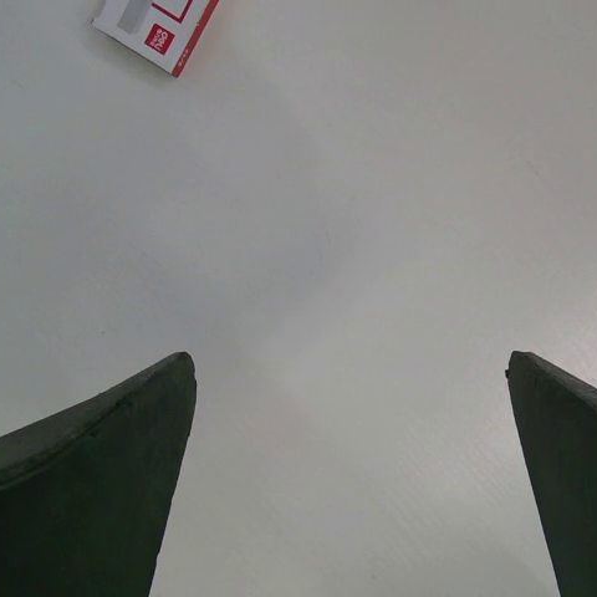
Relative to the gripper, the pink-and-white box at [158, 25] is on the left.
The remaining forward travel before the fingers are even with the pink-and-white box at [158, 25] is 15.5cm.
